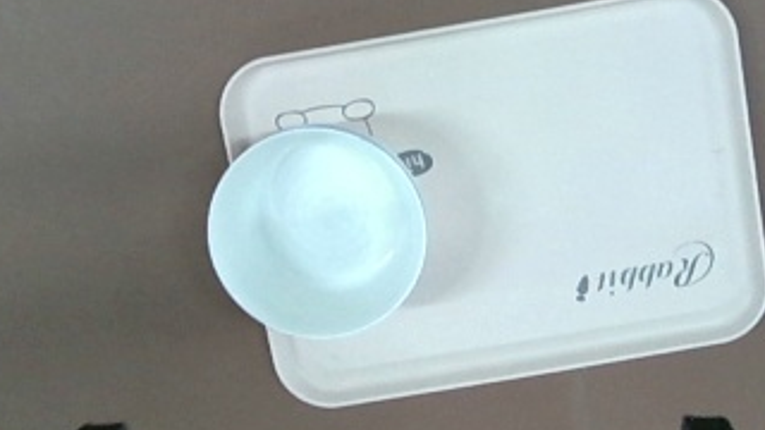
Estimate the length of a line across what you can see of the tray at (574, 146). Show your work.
Physical size ≈ 21.9 cm
Edge pixels: (470, 25), (530, 373)
Apparent size = √((530 - 470)² + (373 - 25)²) = 353 px
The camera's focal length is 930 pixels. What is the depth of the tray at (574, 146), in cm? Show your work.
Depth = focal length · physical size / apparent size = 930 · 21.9 / 353 = 57.7 cm
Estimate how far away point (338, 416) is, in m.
0.581
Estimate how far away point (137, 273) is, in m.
0.567
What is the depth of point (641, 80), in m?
0.548
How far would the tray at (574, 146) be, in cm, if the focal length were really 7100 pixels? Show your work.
Depth = focal length · physical size / apparent size = 7100 · 21.9 / 353 = 440.5 cm
